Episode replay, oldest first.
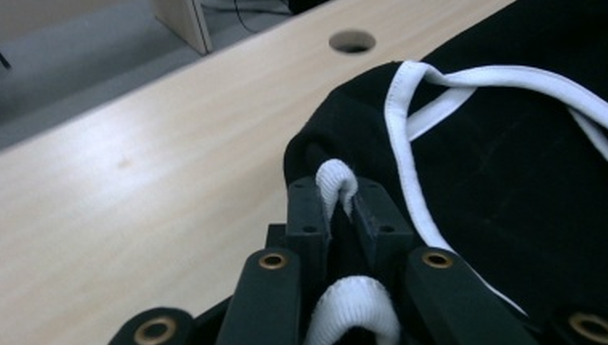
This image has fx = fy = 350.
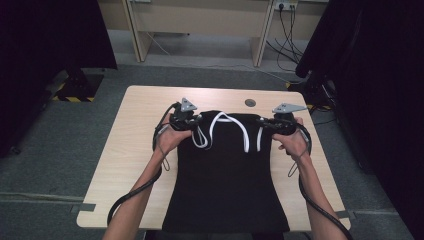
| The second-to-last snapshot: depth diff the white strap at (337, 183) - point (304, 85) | -23.0 centimetres |
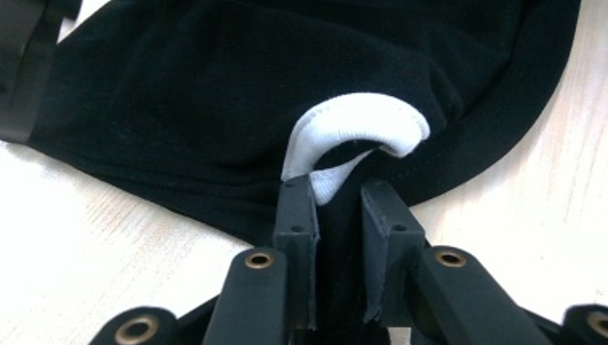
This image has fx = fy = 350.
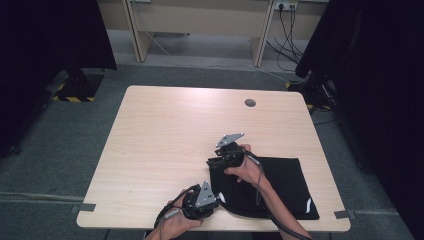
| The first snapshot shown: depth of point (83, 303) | 20.6 centimetres |
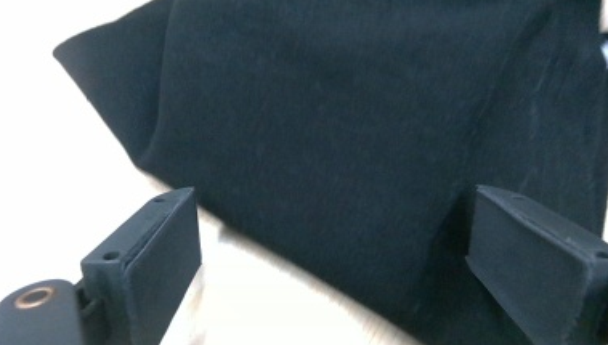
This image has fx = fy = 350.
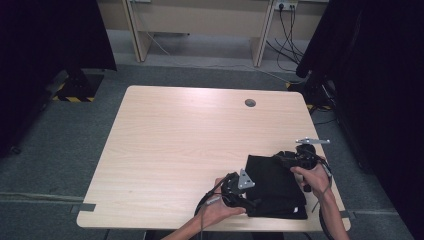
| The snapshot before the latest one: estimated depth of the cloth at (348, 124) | 11.8 centimetres |
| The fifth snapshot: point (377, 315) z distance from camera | 9.2 centimetres |
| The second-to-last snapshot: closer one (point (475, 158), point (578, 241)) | Point (578, 241) |
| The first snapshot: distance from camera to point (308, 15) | 42.6 centimetres |
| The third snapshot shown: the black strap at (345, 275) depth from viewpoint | 9.5 centimetres |
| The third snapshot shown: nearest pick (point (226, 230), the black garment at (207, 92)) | Point (226, 230) |
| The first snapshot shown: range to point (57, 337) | 19.5 centimetres |
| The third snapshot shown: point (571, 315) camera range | 6.0 centimetres |
